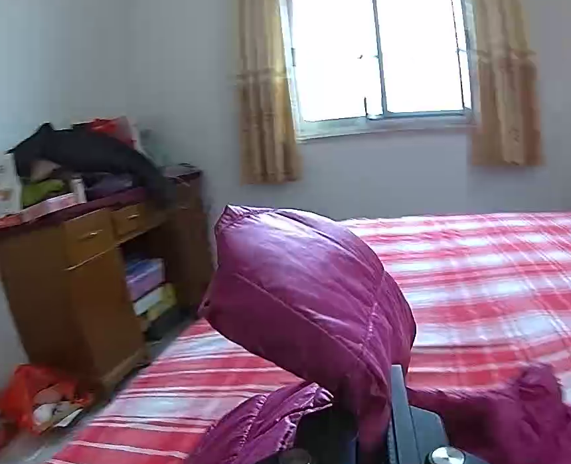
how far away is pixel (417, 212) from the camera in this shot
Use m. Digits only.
2.07
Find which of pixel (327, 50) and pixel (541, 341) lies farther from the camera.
pixel (327, 50)
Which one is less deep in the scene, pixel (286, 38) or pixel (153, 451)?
pixel (153, 451)
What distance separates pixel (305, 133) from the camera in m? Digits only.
2.20
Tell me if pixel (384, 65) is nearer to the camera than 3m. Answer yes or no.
yes
